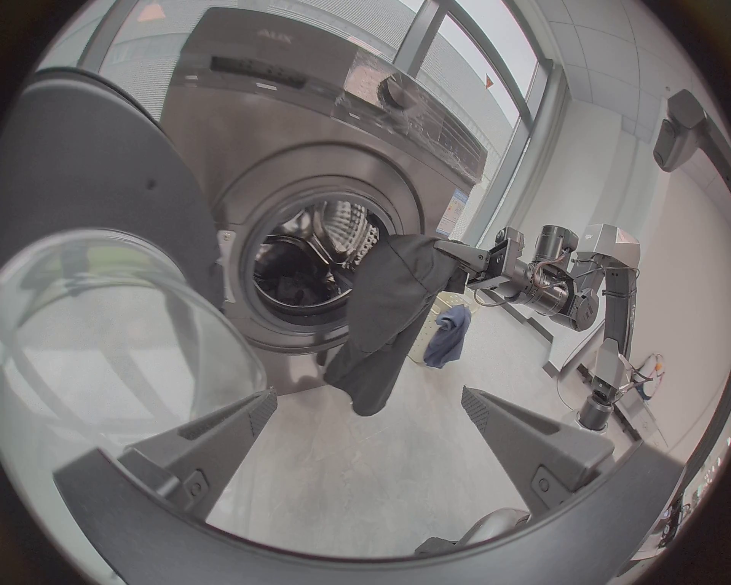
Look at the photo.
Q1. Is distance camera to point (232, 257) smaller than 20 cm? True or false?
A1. false

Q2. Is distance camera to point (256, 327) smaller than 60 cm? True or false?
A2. true

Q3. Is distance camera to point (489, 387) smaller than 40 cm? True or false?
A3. false

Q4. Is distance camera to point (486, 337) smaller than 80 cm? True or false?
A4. false

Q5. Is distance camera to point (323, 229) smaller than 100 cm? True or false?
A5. true

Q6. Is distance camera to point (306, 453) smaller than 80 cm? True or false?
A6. true

